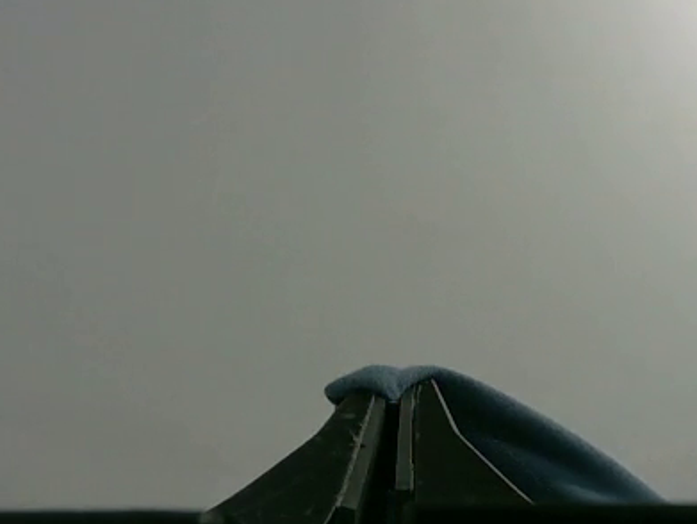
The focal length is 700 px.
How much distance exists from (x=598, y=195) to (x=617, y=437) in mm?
331

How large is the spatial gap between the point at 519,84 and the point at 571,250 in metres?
0.22

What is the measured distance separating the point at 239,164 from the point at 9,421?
0.34 meters

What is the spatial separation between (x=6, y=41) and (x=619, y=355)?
78.5 centimetres

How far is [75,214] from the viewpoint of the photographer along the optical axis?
0.70 meters

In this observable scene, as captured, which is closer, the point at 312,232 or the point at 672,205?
the point at 312,232

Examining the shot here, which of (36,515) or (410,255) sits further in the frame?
(410,255)

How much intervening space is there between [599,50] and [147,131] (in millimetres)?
561

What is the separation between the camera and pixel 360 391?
13.1 centimetres

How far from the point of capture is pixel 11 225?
26.94 inches

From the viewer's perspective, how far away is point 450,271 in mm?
818

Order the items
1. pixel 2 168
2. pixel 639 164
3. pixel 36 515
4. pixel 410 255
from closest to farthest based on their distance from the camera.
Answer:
pixel 36 515, pixel 2 168, pixel 410 255, pixel 639 164

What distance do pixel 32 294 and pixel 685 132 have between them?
0.82 meters

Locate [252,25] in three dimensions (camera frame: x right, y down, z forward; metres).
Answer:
(-0.099, -0.243, 0.746)

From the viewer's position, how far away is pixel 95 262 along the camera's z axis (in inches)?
27.72

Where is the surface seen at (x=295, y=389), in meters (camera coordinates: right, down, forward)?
(-0.060, 0.139, 0.762)

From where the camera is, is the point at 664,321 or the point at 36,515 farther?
the point at 664,321

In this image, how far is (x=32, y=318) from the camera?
2.259 ft

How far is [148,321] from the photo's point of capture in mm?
717

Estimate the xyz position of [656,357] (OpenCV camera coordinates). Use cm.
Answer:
(42.7, 13.1, 92.3)

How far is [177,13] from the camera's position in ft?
2.38

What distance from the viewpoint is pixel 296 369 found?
762mm

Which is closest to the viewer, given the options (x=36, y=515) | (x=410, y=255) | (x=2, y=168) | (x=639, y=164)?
(x=36, y=515)
